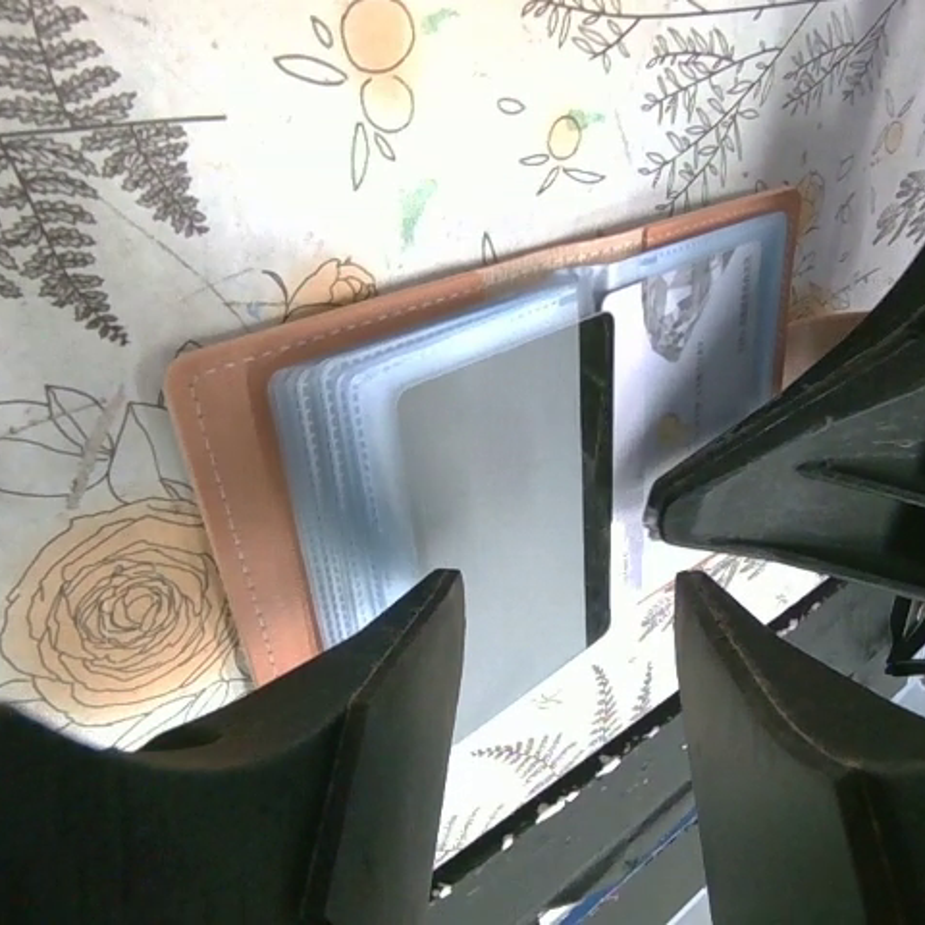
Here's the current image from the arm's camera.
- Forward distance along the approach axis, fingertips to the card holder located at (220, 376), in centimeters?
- About 1.1 cm.
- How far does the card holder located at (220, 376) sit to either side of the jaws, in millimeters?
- 54 mm to the left.
